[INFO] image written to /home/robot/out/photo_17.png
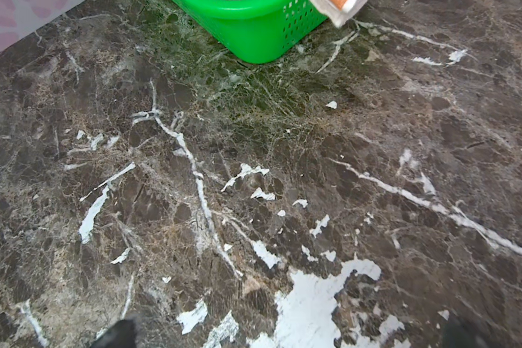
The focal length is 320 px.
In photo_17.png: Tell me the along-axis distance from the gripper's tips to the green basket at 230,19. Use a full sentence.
The forward offset of the green basket at 230,19 from the gripper's fingertips along the tool axis is 0.213 meters.
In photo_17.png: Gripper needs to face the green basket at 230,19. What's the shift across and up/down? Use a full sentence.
The horizontal and vertical correction to target the green basket at 230,19 is 0.044 meters to the left and 0.064 meters up.
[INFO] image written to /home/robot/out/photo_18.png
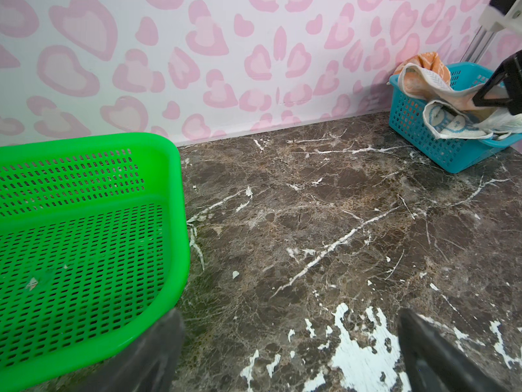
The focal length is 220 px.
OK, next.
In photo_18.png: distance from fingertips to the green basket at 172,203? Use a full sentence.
The distance from the fingertips to the green basket at 172,203 is 0.204 meters.
